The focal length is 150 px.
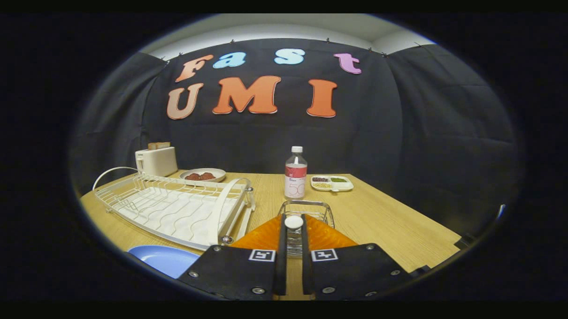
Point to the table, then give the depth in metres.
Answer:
(383,213), 0.342 metres

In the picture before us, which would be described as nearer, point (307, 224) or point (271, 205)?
point (307, 224)

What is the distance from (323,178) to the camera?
63.1 cm

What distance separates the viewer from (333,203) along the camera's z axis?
42.2 cm

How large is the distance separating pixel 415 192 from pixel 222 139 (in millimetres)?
1053

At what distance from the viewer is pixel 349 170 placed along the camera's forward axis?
30.64 inches

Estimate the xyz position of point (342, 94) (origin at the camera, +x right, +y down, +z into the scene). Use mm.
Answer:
(303, -398, 698)

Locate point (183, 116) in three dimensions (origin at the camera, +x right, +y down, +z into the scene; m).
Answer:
(-0.569, -0.284, 0.699)

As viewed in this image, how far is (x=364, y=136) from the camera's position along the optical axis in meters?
0.742

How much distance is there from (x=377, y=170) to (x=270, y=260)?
0.882 metres

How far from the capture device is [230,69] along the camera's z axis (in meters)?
0.662

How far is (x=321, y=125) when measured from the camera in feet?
2.376

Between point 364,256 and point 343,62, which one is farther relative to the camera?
point 343,62

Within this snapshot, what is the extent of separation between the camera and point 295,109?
70.5 cm

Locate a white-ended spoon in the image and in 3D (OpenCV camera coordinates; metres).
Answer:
(294, 223), at (0.008, 0.064, 0.124)

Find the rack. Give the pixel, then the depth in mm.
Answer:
[172,206], 318 mm

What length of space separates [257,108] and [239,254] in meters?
0.729

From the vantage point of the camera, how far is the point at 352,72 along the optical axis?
67.3 cm

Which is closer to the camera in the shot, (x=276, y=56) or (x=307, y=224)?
(x=307, y=224)

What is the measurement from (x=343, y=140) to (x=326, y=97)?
26.8 cm
